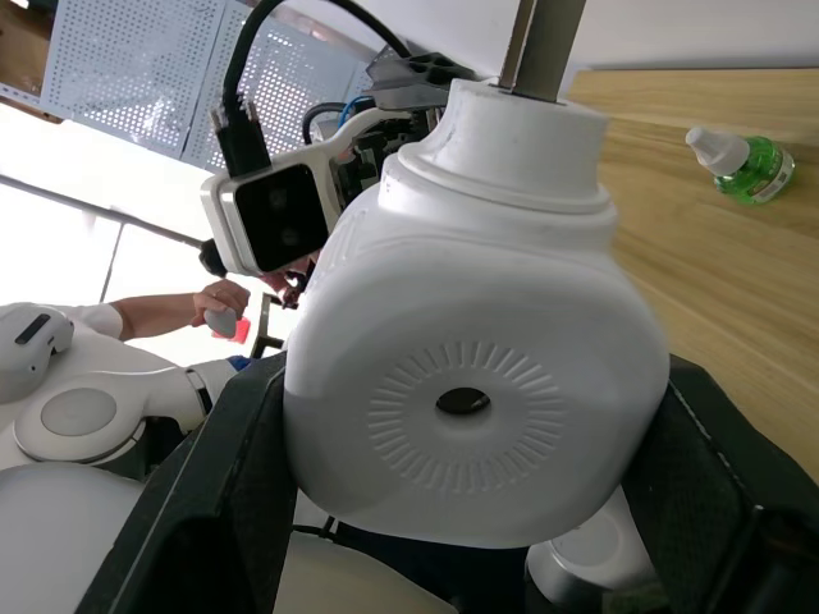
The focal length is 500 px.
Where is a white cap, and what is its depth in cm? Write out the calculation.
Pixel: (723, 152)
Edges: (691, 147), (746, 159)
Span in the image = √((746 − 691)² + (159 − 147)²) = 56 px
Physical span ≈ 3.8 cm
Distance from the camera = focal length × physical span / span in the image = 500 × 3.8 / 56 = 33.9 cm
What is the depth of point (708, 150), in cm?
33.7
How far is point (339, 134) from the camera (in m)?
0.223
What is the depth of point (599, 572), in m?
0.359
